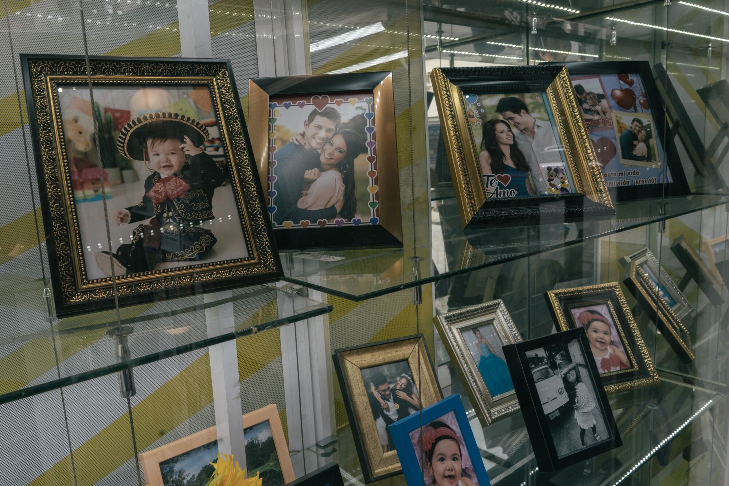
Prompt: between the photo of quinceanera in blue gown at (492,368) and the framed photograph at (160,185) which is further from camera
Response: photo of quinceanera in blue gown

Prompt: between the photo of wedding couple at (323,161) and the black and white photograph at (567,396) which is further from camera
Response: black and white photograph

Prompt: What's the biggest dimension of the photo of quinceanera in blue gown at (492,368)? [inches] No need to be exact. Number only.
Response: 5

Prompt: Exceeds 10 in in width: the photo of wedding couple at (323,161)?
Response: no

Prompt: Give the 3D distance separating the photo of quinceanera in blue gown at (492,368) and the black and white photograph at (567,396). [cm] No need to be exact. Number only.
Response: 14

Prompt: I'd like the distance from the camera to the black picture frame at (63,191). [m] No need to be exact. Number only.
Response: 0.96

